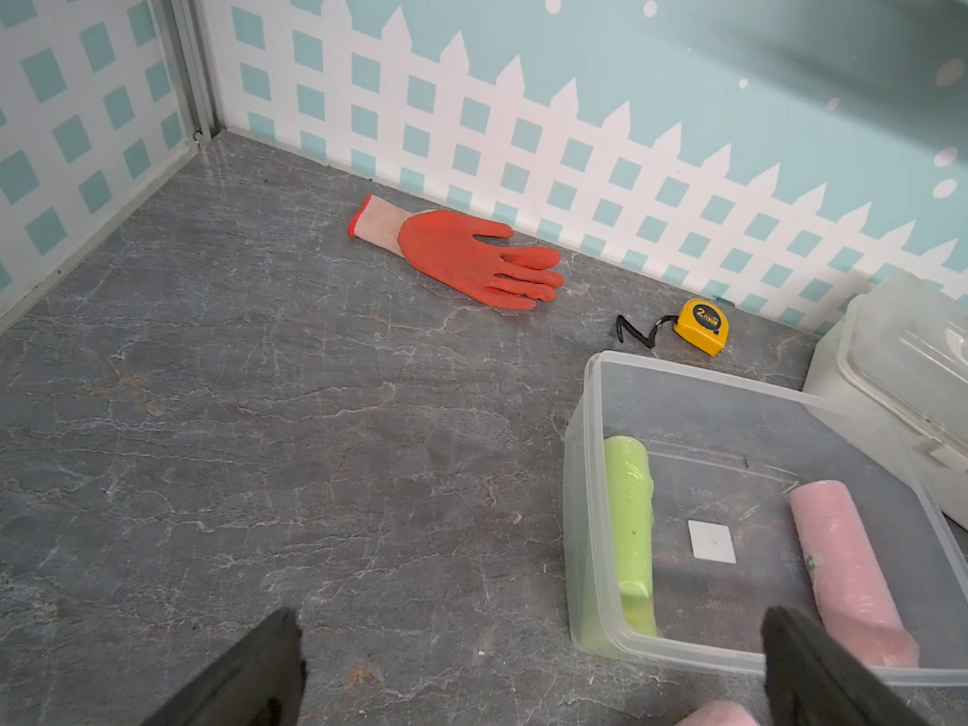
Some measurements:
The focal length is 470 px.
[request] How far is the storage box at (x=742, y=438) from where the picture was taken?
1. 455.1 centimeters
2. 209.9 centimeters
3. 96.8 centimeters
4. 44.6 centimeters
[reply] 4
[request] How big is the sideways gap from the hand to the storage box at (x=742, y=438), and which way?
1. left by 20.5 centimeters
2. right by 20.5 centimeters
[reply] 2
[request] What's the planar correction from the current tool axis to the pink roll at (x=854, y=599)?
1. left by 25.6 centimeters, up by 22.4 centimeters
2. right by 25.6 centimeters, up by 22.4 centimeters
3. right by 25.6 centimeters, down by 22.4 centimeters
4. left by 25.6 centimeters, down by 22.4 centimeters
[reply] 3
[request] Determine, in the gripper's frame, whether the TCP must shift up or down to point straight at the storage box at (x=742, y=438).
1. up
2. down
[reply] 2
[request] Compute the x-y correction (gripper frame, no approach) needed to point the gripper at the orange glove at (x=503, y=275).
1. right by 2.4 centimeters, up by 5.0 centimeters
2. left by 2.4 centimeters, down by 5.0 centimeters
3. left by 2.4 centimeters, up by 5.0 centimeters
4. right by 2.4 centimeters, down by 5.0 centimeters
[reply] 2
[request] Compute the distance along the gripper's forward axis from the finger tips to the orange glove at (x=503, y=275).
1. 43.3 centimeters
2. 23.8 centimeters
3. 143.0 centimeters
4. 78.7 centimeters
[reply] 1
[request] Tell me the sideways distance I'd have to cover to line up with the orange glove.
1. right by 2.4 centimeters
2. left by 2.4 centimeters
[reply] 2
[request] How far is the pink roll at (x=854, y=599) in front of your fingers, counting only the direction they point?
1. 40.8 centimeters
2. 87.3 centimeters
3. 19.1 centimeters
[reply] 3
